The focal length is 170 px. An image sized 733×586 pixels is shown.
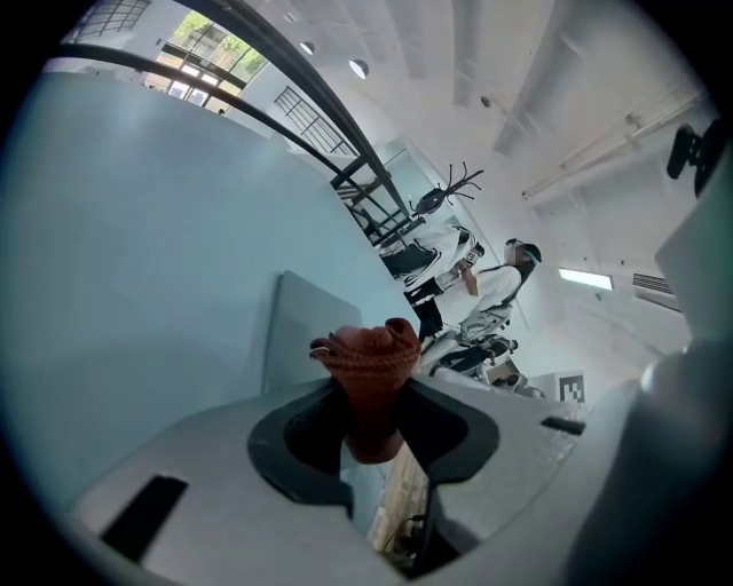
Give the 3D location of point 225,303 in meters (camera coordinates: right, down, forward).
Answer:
(-0.127, 0.012, 0.129)

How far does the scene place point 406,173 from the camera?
4204 millimetres

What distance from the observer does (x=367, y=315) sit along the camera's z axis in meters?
0.339

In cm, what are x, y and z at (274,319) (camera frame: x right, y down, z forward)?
(-9.4, 3.0, 16.1)

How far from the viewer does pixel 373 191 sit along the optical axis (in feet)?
13.301

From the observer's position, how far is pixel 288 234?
0.263 meters

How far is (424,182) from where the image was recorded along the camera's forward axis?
4067mm

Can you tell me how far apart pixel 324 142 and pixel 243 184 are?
18.055 ft

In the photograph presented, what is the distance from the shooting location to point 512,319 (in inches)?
130.65

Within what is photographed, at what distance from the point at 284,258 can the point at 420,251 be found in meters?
0.771

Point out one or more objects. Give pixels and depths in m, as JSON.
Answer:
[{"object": "notebook", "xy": [307, 333], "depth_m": 0.186}, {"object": "cloth", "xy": [369, 372], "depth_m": 0.082}]

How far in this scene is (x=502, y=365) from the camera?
3.486m

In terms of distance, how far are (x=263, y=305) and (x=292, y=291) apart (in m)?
0.042

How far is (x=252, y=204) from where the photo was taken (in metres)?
0.221

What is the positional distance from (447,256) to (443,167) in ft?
12.823

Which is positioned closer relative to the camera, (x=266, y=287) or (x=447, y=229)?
(x=266, y=287)

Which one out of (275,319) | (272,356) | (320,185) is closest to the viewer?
(272,356)

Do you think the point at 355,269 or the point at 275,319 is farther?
the point at 355,269
